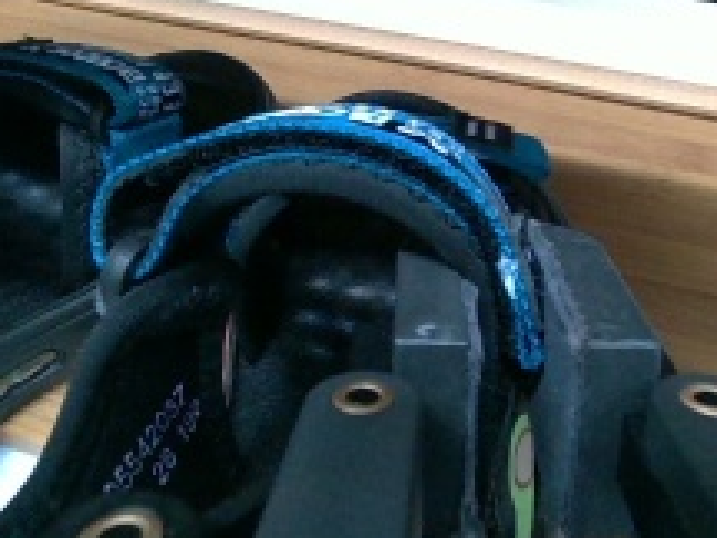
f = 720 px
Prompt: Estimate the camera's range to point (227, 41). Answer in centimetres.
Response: The depth is 32.9 centimetres.

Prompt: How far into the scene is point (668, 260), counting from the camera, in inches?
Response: 8.4 inches or so.

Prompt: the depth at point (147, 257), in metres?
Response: The camera is 0.098 metres from point (147, 257).

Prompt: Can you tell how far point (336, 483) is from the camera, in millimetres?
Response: About 58 millimetres from the camera.

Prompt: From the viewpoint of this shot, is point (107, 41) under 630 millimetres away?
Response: yep

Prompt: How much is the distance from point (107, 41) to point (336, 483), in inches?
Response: Best guess: 12.5 inches.

